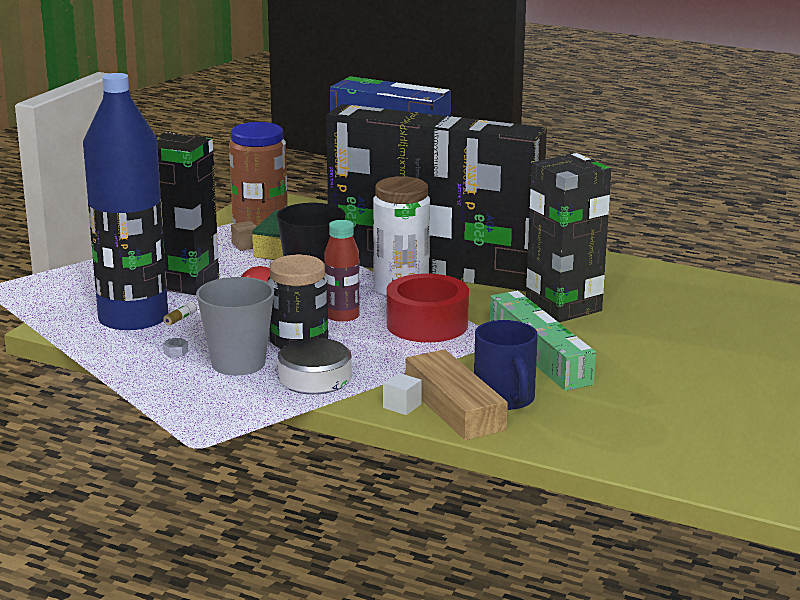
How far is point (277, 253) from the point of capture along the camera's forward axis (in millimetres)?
2049

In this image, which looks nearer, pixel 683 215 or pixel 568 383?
pixel 568 383

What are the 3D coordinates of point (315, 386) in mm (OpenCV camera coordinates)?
(-96, 98, 1684)

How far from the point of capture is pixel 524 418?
5.396 ft

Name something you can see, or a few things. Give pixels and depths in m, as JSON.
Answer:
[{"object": "block", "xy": [402, 393], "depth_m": 1.643}, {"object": "bottle", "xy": [125, 212], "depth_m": 1.785}]

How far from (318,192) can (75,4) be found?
51.06 inches

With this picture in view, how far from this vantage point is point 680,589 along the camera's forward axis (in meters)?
2.602

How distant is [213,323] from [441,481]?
1.305m

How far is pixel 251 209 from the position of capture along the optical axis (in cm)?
213.9

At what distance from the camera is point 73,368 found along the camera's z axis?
1807 millimetres

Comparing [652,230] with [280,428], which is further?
[652,230]

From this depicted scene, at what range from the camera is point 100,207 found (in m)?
1.788

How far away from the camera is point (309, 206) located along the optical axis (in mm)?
1963

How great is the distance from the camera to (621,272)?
79.68 inches

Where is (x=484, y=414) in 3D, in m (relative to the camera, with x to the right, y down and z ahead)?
(0.091, 0.123, 1.597)

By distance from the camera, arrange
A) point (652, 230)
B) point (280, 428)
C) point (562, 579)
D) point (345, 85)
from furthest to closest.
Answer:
point (652, 230) → point (280, 428) → point (562, 579) → point (345, 85)

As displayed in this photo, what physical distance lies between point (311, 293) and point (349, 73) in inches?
115.78

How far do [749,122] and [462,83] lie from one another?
1207 millimetres
